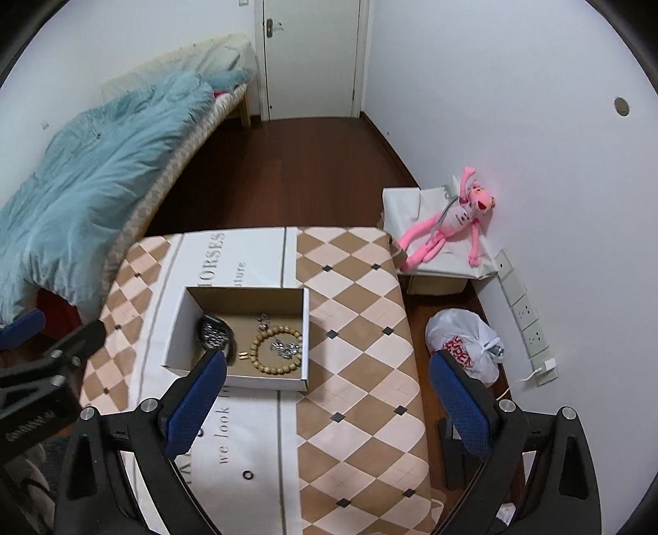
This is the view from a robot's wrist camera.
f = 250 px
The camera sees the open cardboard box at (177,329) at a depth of eleven inches.
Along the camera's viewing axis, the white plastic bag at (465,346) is twenty-four inches out.
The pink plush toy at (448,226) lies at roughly thirty-one inches from the camera.
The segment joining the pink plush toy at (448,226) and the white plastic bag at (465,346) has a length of sixteen inches.
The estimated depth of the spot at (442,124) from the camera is thirty-four inches.
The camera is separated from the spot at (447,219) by thirty-one inches.
